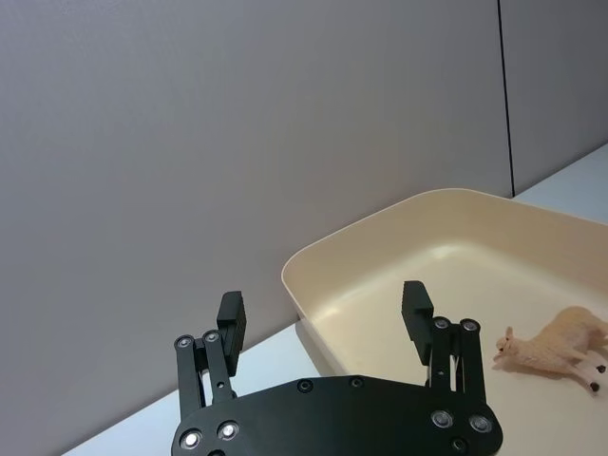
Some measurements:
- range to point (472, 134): 0.50 m
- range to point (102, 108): 0.29 m
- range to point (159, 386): 0.38 m
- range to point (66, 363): 0.33 m
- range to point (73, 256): 0.31 m
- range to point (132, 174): 0.32 m
